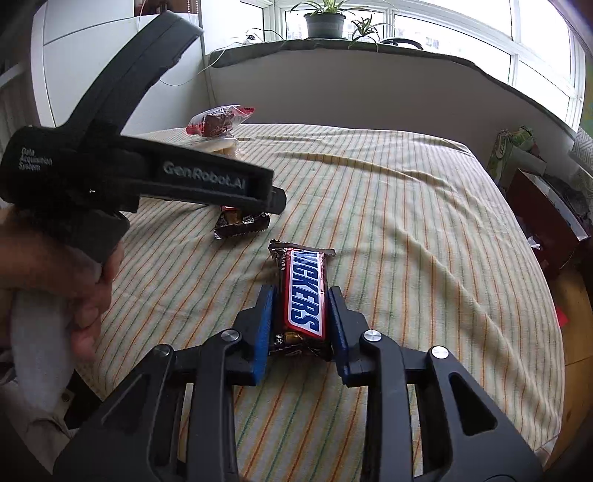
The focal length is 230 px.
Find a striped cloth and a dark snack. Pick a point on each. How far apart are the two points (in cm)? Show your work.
Striped cloth: at (437, 263), depth: about 13.1 cm
Dark snack: at (233, 223), depth: about 15.7 cm
Offset in the image plane: about 14.1 cm
Depth offset = 15.7 - 13.1 = 2.6 cm
Straight-line distance = sqrt(offset in the image plane^2 + depth offset^2) = sqrt(14.1^2 + 2.6^2) = 14.3 cm
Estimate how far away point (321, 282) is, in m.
0.113
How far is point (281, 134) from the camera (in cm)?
31.8
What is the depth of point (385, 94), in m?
0.584
